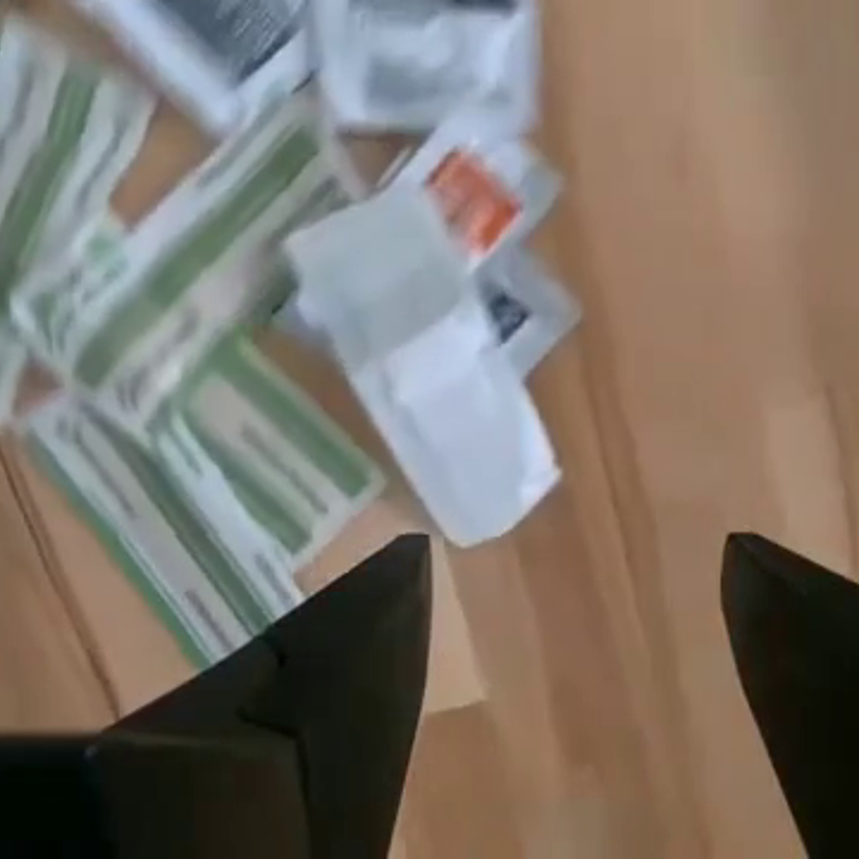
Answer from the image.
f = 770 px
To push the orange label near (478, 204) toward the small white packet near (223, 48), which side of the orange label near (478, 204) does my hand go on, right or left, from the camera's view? right
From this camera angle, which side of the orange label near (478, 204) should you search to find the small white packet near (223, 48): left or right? left
